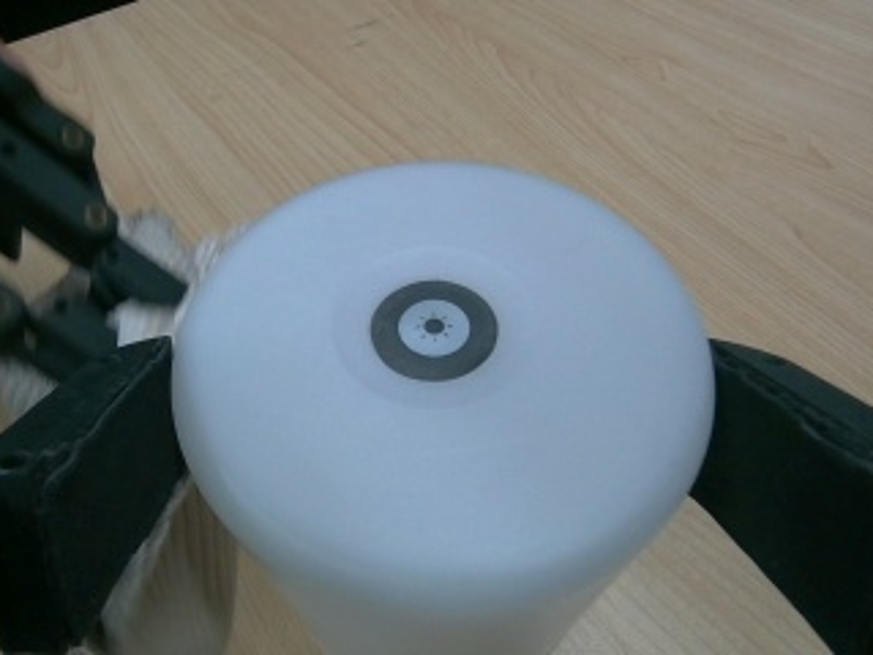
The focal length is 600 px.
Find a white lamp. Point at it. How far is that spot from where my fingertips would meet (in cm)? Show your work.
Where the fingertips would meet: pixel (425, 361), depth ≈ 11.2 cm
White lamp: pixel (446, 367), depth ≈ 7.6 cm
Forward = object depth - fingertip depth = 7.6 - 11.2 = -3.6 cm
Right of the fingertips ≈ 0.0 cm
Down from the fingertips ≈ -0.1 cm
Total distance = √(forward² + right² + down²) = √((-3.6)² + 0.0² + (-0.1)²) = 3.6 cm
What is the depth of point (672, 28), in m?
0.366
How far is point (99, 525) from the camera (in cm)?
6.6
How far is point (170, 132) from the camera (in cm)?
33.7
